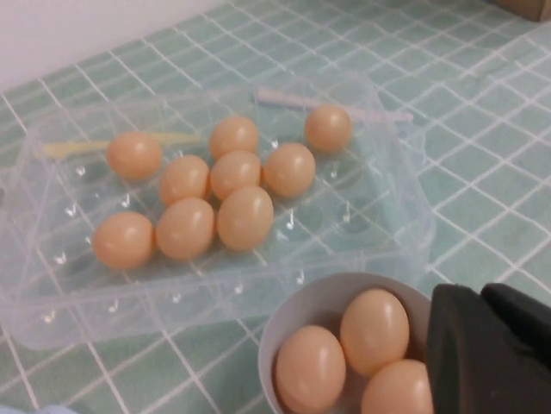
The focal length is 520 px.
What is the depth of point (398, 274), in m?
0.38
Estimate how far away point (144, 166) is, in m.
0.49
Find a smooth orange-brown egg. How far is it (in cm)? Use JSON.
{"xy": [123, 241], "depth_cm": 40.8}
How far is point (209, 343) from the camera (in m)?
0.37
